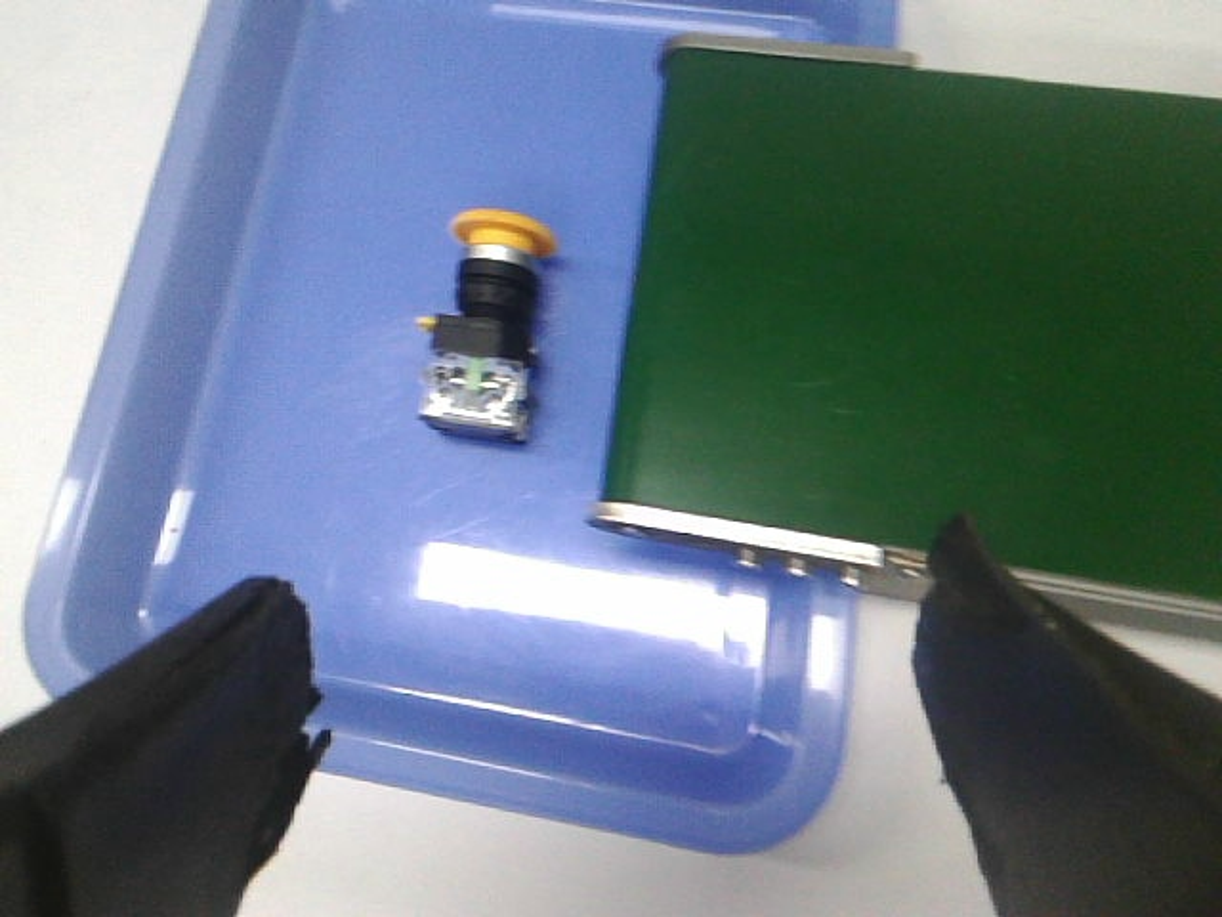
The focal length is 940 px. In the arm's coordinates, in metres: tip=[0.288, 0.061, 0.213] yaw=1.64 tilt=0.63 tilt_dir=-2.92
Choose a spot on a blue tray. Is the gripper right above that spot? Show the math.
Blue tray: pixel (230, 383)
Going straight down, the gripper lands at: (655, 682)
Offset right in the picture ≈ -0.157 m
Offset up in the picture ≈ 0.102 m
Picture right, in the arm's axes = (cos(yaw), sin(yaw)) = (cos(1.64), sin(1.64)) = (-0.069, 0.998)
Picture up, in the arm's axes = (-sin(yaw), cos(yaw)) = (-0.998, -0.069)
Move = offset right · picture right + offset up · picture up = -0.157 · (-0.069, 0.998) + 0.102 · (-0.998, -0.069) = (-0.091, -0.164) m
Target = tip + move = (0.288, 0.061) + (-0.091, -0.164) = (0.197, -0.103) m
Length of the move = √((-0.091)² + (-0.164)²) = 0.188 m
Lined up (within 0.02 m)? 0.188 ≥ 0.02, so no
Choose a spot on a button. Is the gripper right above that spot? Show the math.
Button: pixel (487, 325)
Going straight down, the gripper lands at: (655, 682)
Offset right in the picture ≈ -0.057 m
Offset up in the picture ≈ 0.114 m
Picture right, in the arm's axes = (cos(yaw), sin(yaw)) = (cos(1.64), sin(1.64)) = (-0.069, 0.998)
Picture up, in the arm's axes = (-sin(yaw), cos(yaw)) = (-0.998, -0.069)
Move = offset right · picture right + offset up · picture up = -0.057 · (-0.069, 0.998) + 0.114 · (-0.998, -0.069) = (-0.110, -0.065) m
Target = tip + move = (0.288, 0.061) + (-0.110, -0.065) = (0.178, -0.004) m
Length of the move = √((-0.110)² + (-0.065)²) = 0.128 m
Lined up (within 0.02 m)? 0.128 ≥ 0.02, so no
